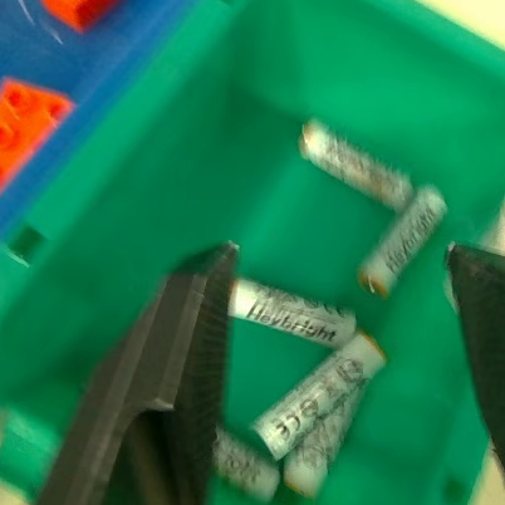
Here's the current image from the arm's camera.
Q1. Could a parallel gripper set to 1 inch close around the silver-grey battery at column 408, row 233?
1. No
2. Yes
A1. 2.

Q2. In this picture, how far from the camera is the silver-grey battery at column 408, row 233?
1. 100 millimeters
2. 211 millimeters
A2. 2.

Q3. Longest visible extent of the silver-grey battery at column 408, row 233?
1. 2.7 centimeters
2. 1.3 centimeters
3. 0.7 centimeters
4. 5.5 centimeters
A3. 4.

